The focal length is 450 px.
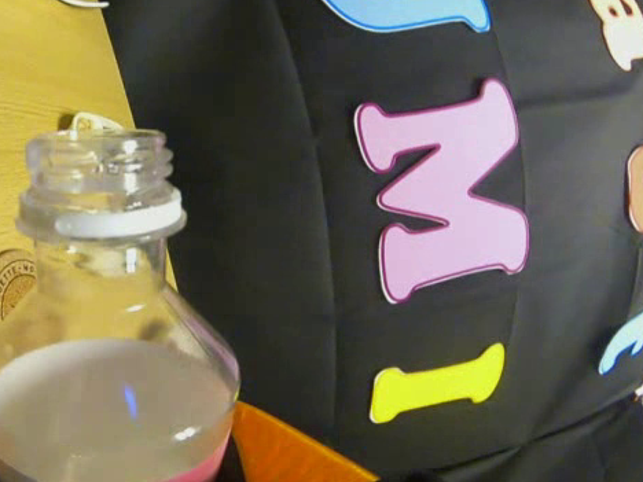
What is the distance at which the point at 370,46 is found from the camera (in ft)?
2.102

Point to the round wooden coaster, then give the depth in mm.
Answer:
(2, 290), 207 mm

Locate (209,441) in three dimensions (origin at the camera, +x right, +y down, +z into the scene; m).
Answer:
(-0.020, 0.050, 0.087)

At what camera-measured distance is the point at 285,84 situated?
63.8 centimetres

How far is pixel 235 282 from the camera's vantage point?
71.5 cm

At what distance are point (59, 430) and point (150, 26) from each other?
0.685m

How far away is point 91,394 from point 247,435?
55 millimetres

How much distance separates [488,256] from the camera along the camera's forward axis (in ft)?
2.537

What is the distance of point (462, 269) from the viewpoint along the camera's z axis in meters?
0.771

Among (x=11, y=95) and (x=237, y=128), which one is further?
(x=237, y=128)

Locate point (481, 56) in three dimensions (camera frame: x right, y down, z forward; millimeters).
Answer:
(306, -324, 673)

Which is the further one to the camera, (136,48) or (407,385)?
(407,385)

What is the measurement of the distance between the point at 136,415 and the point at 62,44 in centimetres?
48.5

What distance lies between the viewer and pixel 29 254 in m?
0.245

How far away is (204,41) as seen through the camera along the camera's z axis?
1.966 ft

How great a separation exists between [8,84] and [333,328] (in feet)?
2.111

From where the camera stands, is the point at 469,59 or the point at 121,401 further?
the point at 469,59

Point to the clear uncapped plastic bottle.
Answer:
[103, 359]

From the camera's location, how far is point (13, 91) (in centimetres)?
27.3
